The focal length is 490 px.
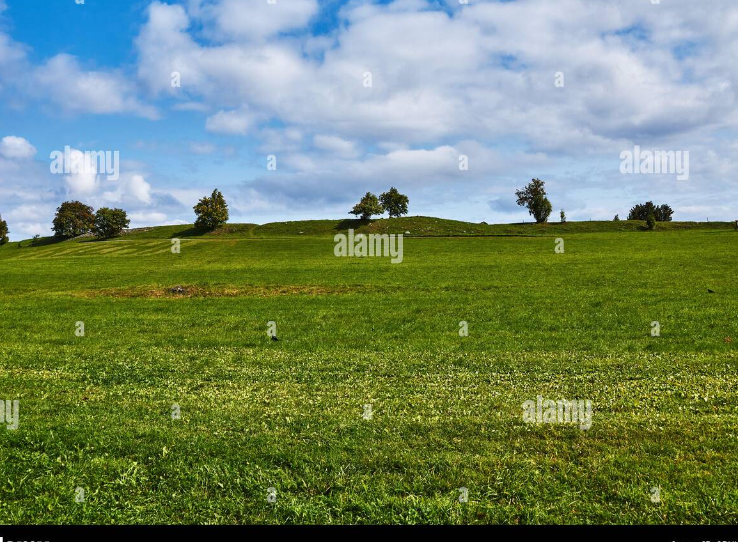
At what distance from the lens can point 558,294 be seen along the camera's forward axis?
111 feet

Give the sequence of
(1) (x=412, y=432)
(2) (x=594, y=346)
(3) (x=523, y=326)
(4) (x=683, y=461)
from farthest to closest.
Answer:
1. (3) (x=523, y=326)
2. (2) (x=594, y=346)
3. (1) (x=412, y=432)
4. (4) (x=683, y=461)

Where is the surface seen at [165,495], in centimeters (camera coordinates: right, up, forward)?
(-333, -368, 795)

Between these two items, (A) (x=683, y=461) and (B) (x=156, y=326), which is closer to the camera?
(A) (x=683, y=461)

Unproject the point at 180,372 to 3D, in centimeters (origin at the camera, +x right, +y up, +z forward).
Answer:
(-636, -345, 1645)

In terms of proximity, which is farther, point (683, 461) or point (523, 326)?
point (523, 326)

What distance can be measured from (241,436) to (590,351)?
14.3 metres

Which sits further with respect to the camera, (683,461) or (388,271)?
(388,271)

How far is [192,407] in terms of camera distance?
493 inches

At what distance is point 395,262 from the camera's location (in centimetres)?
6186

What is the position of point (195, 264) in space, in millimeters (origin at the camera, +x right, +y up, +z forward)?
(-24401, 914, 68668)

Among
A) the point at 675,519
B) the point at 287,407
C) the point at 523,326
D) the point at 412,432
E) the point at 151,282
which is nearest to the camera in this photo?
the point at 675,519

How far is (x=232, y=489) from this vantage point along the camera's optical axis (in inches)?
317

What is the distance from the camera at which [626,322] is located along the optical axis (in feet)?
79.8

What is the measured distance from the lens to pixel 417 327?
25.0 metres

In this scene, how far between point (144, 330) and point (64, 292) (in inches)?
902

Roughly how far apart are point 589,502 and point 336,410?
6289mm

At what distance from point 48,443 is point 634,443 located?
11.8 metres

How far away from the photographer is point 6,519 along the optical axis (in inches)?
283

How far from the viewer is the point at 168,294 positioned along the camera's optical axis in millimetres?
39022

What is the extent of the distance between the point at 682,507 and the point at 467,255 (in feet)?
212

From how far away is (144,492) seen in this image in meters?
8.05

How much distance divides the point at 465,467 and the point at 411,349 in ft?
37.3
